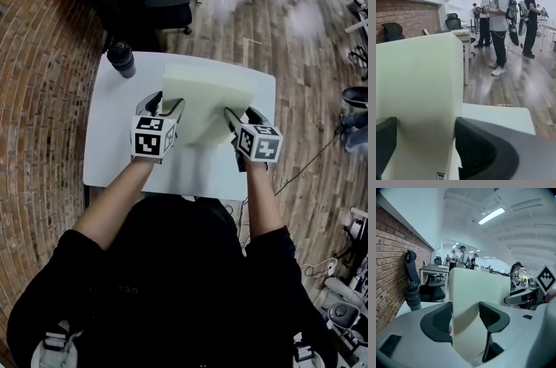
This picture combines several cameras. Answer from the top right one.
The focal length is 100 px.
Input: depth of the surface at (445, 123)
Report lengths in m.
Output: 0.086 meters
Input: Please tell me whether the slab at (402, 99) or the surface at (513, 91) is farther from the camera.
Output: the surface at (513, 91)
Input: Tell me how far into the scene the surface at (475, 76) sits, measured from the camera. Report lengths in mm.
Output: 2066 millimeters
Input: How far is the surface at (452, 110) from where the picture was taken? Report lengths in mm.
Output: 84 millimeters
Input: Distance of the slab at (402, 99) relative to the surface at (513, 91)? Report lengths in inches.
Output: 74.5 inches
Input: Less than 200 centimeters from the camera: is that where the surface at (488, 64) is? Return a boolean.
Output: false
